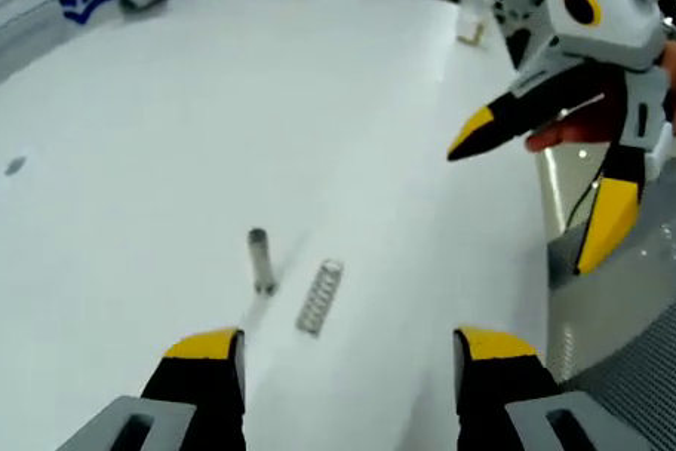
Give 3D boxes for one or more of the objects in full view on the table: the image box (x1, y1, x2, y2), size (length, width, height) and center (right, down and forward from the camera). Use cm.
1. metal cylinder: [248, 228, 276, 295]; [1.2, 1.0, 5.8]; [-4.6, 2.7, 18.7] cm

